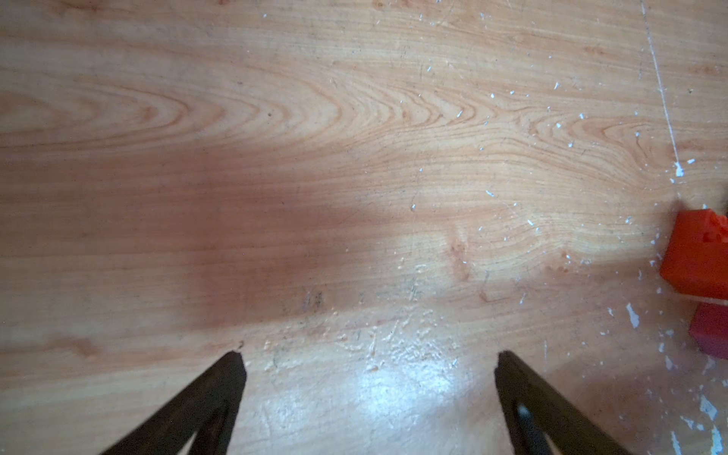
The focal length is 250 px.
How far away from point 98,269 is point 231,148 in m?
0.085

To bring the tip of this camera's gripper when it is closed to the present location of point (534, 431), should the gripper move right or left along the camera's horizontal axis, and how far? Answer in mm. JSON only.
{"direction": "right", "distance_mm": 52}

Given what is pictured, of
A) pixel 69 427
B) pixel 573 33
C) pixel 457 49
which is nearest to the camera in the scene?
pixel 69 427

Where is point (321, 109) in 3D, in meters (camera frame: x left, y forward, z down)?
(0.029, 0.159, -0.065)

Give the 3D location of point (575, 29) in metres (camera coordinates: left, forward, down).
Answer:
(-0.179, 0.218, -0.155)

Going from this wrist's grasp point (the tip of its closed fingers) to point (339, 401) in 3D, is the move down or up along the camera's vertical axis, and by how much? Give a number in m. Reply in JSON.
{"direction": "down", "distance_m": 0.047}

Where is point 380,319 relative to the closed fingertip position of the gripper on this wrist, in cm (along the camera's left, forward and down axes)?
(-0.8, 6.2, 0.6)

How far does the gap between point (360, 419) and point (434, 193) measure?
0.451 feet

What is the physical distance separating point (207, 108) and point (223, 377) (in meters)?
0.130

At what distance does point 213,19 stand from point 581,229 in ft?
0.944

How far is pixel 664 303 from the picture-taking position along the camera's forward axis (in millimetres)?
213

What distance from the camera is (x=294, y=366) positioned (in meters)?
0.143

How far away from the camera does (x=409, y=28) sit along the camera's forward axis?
17.9 cm

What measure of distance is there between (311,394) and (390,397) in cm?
4.7

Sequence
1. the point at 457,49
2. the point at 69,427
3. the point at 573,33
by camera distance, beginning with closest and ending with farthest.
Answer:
the point at 69,427, the point at 457,49, the point at 573,33

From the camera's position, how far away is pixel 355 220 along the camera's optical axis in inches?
6.23

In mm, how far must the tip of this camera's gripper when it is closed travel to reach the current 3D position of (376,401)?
76

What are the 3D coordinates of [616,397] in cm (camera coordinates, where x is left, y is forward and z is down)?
(-18.9, 19.3, 12.6)

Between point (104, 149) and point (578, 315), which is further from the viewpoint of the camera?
point (578, 315)

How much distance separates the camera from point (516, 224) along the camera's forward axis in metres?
0.186

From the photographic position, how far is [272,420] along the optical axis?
138mm

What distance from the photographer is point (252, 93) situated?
0.492 feet

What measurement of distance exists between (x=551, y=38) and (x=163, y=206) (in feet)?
0.994

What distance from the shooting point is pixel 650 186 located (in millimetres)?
222

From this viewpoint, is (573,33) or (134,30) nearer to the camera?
(134,30)

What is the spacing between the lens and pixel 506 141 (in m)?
0.191
